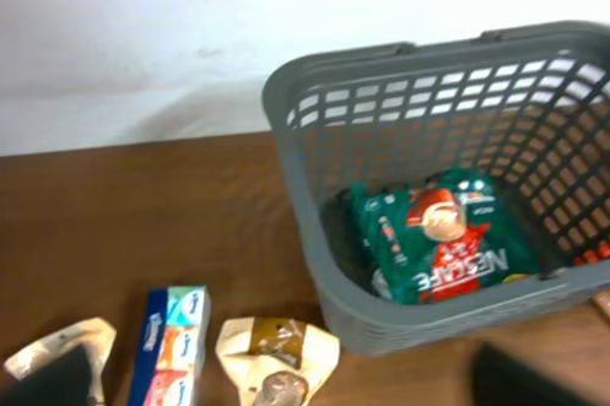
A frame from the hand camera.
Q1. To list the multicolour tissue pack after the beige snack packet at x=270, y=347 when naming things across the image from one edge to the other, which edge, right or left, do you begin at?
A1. right

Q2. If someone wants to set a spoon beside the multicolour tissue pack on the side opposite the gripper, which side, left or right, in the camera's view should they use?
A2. left

